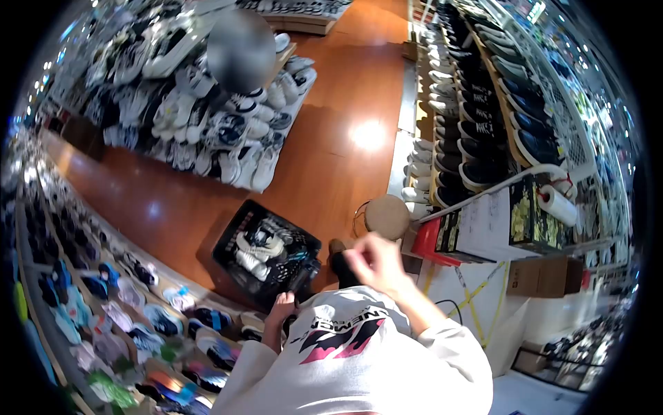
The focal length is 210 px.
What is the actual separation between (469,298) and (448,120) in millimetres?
1279

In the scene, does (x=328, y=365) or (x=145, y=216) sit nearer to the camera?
(x=328, y=365)

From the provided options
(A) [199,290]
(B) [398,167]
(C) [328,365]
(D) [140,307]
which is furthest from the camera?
(B) [398,167]

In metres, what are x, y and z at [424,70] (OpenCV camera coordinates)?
(0.950, -1.291, 1.543)

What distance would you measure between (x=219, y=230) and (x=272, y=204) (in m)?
0.410

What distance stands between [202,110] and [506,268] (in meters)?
2.340

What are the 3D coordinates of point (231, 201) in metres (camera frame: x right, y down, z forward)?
(-0.676, -0.031, 1.444)

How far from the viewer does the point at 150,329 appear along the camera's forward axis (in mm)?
586

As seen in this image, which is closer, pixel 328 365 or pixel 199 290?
pixel 328 365

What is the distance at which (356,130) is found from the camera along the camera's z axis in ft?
4.955

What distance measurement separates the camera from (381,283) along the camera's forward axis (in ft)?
1.017

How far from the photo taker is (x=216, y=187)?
1.462 m

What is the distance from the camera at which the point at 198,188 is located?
1534 mm

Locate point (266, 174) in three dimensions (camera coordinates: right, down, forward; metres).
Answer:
(-0.295, -0.162, 1.038)

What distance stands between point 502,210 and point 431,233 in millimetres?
644

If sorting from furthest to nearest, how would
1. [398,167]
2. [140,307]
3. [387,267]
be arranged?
1. [398,167]
2. [140,307]
3. [387,267]

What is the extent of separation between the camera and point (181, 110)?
66.5cm

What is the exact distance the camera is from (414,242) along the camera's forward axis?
1.329 meters

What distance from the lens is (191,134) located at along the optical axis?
0.770 metres

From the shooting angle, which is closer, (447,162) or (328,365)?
(328,365)

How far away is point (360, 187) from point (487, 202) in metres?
0.874

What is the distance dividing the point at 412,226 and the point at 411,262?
0.274 m

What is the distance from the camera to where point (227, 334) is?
33.51 inches
